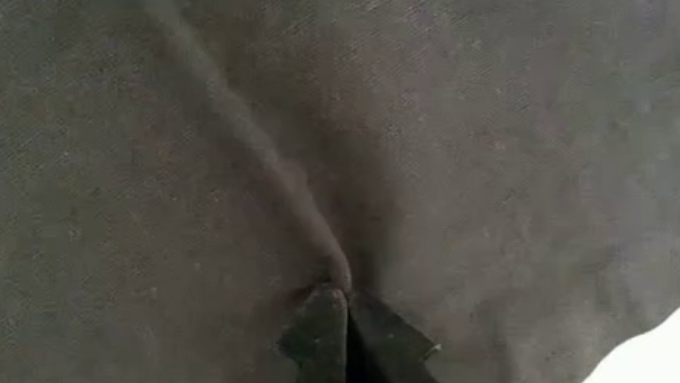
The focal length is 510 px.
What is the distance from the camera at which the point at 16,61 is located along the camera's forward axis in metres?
0.084

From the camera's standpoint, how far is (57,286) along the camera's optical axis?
9.3 centimetres

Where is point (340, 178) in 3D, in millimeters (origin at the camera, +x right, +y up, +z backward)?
(0, 2, -106)

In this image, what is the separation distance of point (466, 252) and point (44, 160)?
0.298ft

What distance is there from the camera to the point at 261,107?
99 mm

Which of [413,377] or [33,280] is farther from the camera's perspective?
[33,280]

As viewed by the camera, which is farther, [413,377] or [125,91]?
[125,91]

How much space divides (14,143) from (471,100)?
0.091 m

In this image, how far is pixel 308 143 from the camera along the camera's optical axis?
0.103 meters

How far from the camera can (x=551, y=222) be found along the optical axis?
0.124 metres

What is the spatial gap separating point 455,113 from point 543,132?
23 millimetres

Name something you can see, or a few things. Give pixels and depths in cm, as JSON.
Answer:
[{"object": "napkin", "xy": [319, 257], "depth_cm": 10.6}]

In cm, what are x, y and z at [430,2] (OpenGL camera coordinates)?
(1.7, 3.6, -10.0)

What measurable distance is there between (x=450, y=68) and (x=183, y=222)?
0.206 feet

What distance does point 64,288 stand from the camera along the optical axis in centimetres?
9.3

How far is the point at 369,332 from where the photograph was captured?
0.265 ft

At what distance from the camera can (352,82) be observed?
9.9cm
